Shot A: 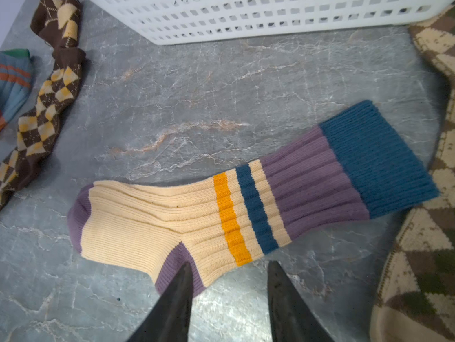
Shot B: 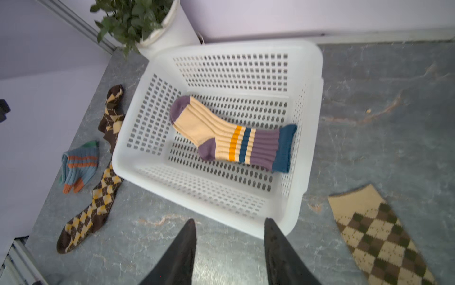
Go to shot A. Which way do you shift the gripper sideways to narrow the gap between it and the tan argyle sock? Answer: Right.
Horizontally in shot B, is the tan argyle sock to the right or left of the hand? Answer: Right.
